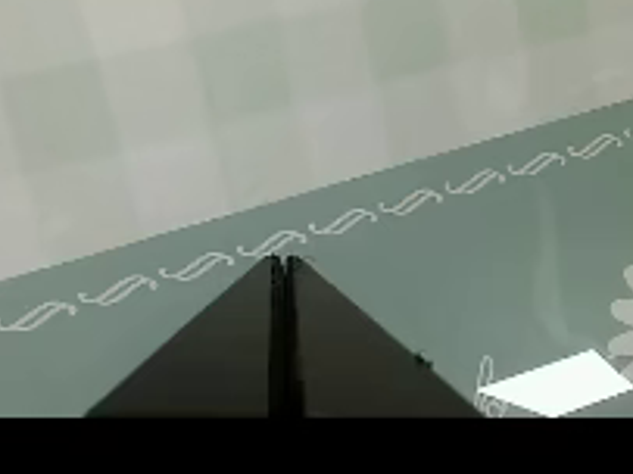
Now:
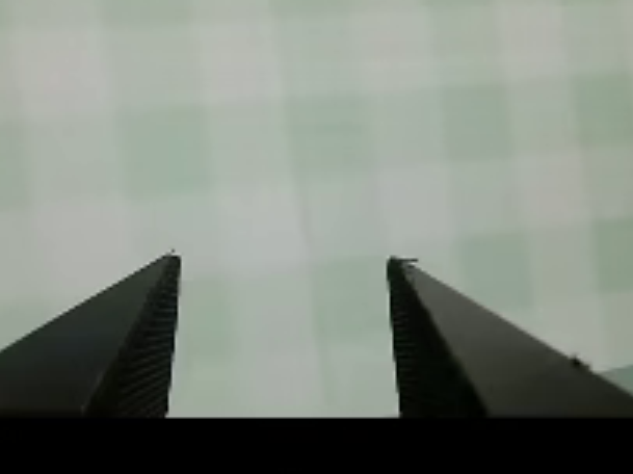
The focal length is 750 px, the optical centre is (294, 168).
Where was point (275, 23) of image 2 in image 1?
out of view
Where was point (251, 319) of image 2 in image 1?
[133, 101]
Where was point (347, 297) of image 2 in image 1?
[239, 69]
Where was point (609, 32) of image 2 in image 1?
out of view
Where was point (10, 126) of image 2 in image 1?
out of view
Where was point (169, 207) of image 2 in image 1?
out of view
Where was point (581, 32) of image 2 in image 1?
out of view
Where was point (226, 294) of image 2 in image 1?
[101, 77]
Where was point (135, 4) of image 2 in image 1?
out of view
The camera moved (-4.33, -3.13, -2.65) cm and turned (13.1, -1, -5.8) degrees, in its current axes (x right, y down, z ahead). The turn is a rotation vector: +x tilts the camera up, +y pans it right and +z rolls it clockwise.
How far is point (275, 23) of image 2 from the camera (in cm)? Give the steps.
Match in image 1: out of view, so can't triangulate
Estimated depth ≈ 35.5 cm
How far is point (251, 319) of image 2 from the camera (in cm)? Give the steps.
Match in image 1: (133, 101)
Lens distortion: small
Corrected for the turn = (133, 101) rotated by (-13.1, 1, 5.8) degrees = (145, 258)
Shift in x = 145 - 251 = -106 px
Pixels from centre = 145 - 294 = -149 px
Depth = (focal length × move right - pixels from centre × move ahead) / shift = (750 × (-4.33) - (-149) × (-2.65)) / (-106) = (-3247.5 - 394.85) / (-106) = -3642.35 / (-106) = 34.4 cm
